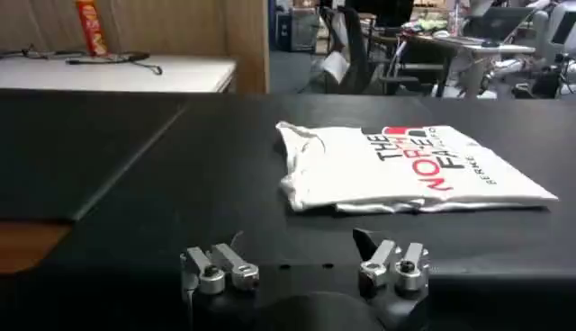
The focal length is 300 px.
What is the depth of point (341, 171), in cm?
38.8
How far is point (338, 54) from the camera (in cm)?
360.6
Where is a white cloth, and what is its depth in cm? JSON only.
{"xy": [391, 169], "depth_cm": 39.3}
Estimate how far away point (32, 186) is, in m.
0.387
